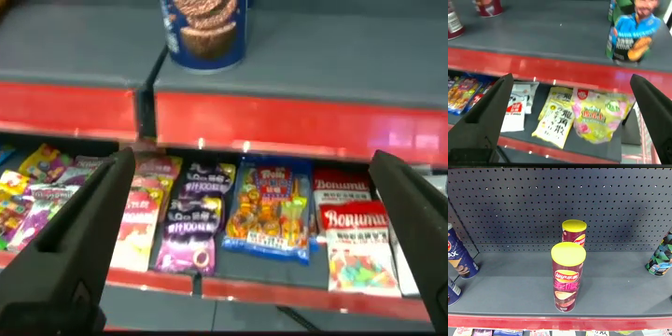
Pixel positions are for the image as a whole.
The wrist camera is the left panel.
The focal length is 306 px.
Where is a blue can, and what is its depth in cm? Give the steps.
Pixel: (204, 33)
Opposite edges: (166, 36), (245, 36)
Size in pixels = 245 − 166 = 79 px
Physical size ≈ 6.2 cm
Distance = focal length × physical size / size in pixels = 306 × 6.2 / 79 = 24.0 cm
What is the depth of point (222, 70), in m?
0.245
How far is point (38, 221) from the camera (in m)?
0.600
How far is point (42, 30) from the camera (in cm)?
30.0
